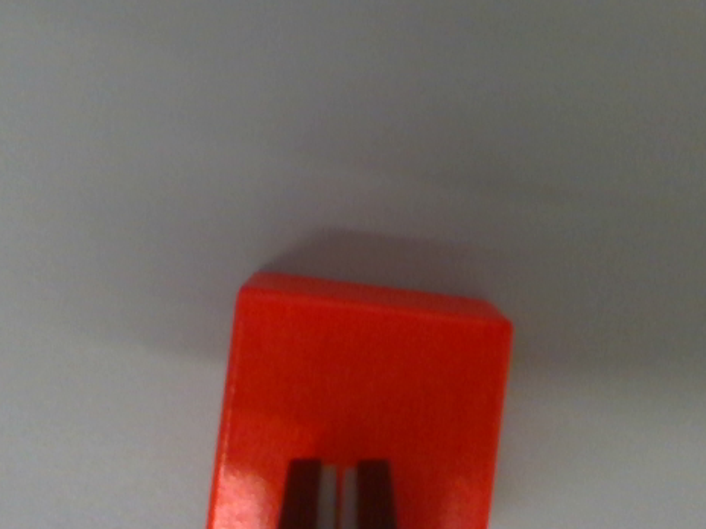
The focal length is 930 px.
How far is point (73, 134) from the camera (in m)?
0.167
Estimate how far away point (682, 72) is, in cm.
16.5
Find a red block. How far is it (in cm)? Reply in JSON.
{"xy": [347, 374], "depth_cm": 14.5}
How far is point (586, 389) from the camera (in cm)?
16.7
